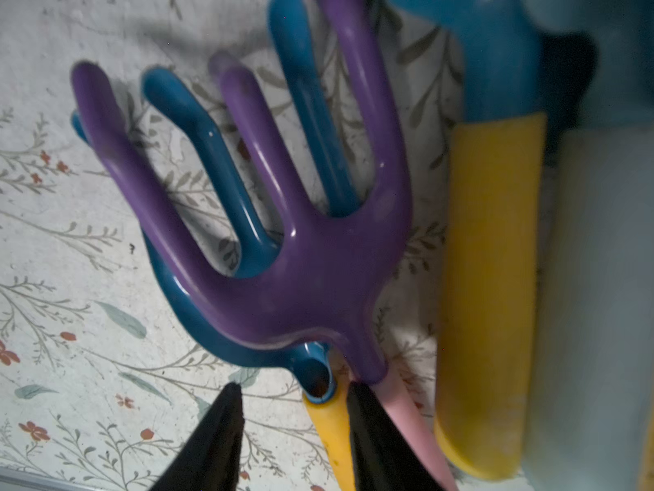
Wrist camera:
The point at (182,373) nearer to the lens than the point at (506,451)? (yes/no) no
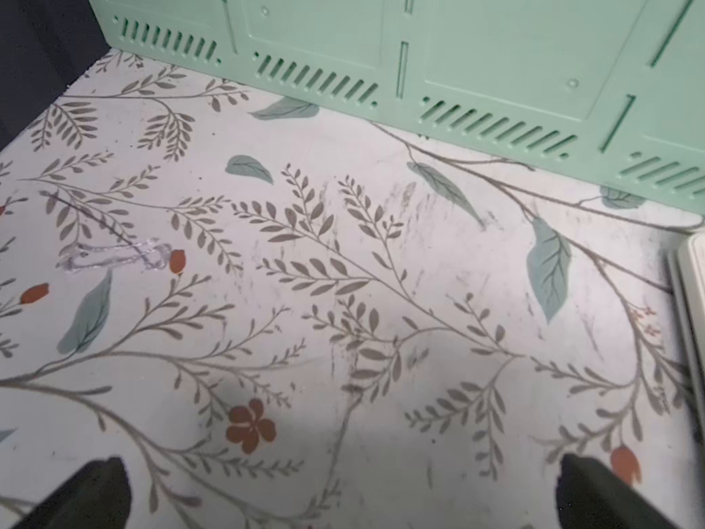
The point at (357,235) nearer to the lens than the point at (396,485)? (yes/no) no
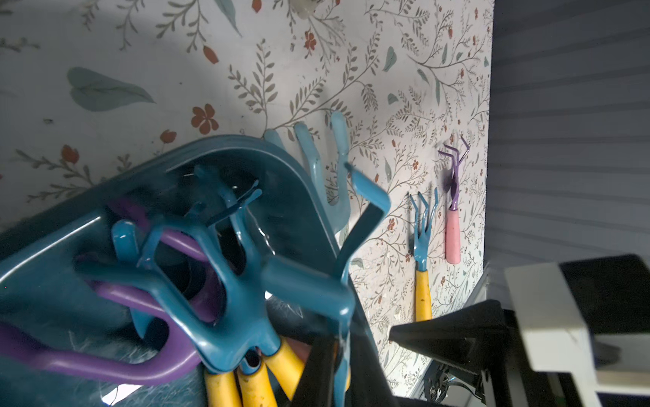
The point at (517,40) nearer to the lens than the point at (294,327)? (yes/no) no
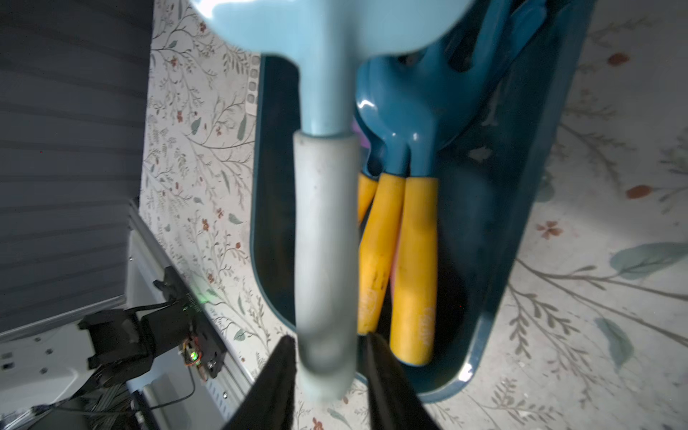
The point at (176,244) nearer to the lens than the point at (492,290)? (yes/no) no
